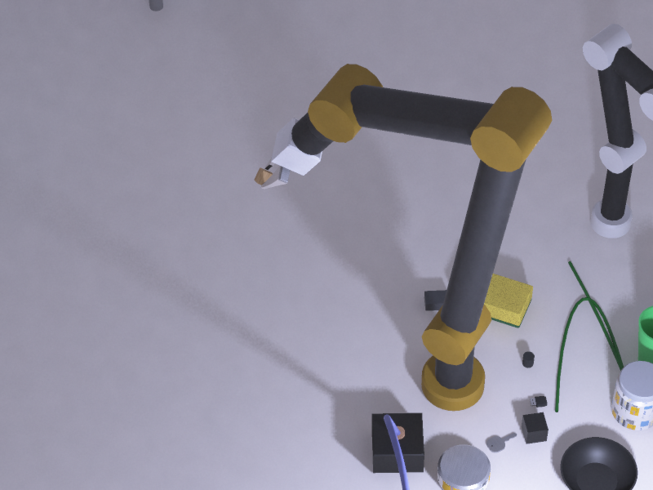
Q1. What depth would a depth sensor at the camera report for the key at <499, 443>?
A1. 2.84 m

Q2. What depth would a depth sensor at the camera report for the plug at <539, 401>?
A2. 2.88 m

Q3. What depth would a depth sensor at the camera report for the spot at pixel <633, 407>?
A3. 2.80 m

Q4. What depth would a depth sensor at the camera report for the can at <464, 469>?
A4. 2.77 m

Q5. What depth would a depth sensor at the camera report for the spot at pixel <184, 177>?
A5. 3.22 m

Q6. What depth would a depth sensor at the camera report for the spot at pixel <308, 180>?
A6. 3.21 m

